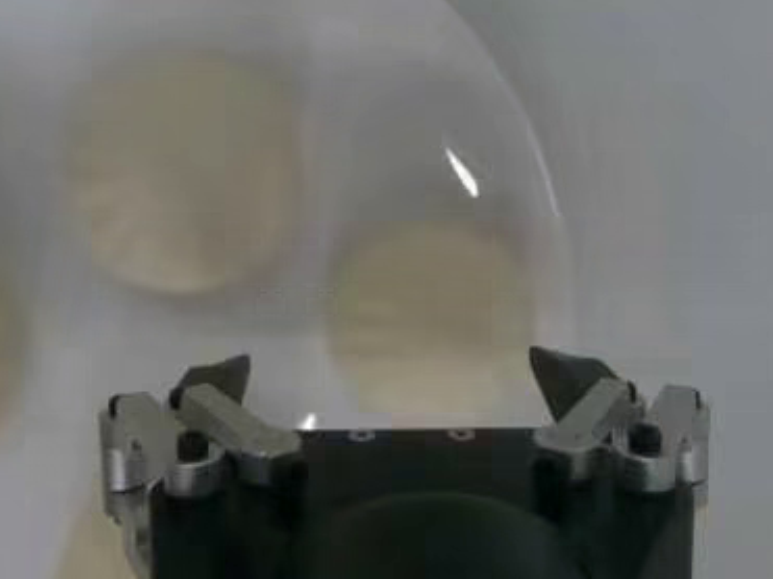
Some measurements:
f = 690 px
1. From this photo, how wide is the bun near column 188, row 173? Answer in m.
0.080 m
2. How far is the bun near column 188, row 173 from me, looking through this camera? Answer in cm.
24.6 cm
